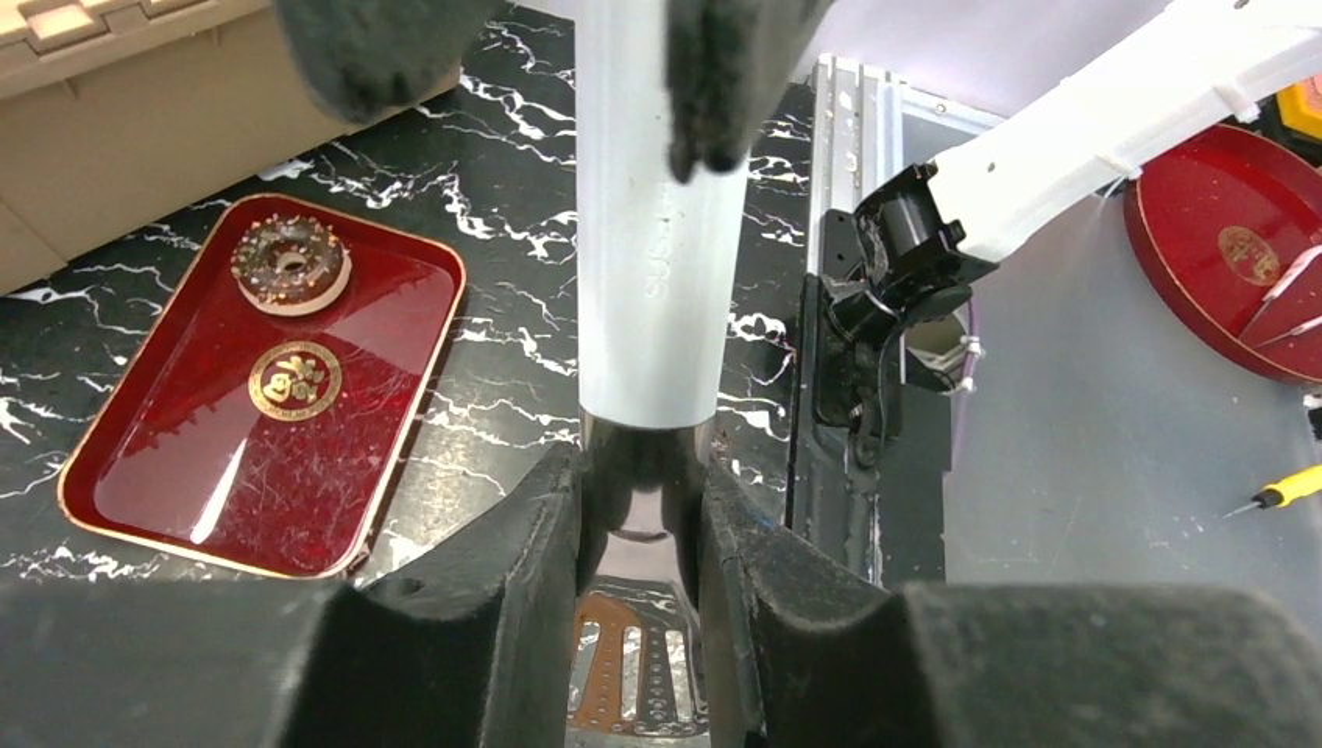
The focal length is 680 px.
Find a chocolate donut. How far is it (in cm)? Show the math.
Location: (290, 257)
Opposite edges: (251, 227), (328, 304)
Apparent size = sqrt((328 - 251)**2 + (304 - 227)**2) = 109 px
Actual size ~ 6.9 cm
Distance from the camera = focal length * actual size / apparent size = 680 * 6.9 / 109 = 43.0 cm
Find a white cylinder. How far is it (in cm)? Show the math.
Location: (658, 225)
Opposite edges: (578, 214), (740, 213)
Apparent size = sqrt((740 - 578)**2 + (214 - 213)**2) = 162 px
Actual size ~ 2.3 cm
Distance from the camera = focal length * actual size / apparent size = 680 * 2.3 / 162 = 9.7 cm
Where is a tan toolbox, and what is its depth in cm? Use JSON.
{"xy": [153, 97], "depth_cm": 37.3}
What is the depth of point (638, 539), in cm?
12.1
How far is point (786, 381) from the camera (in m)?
0.52
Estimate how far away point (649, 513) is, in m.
0.12
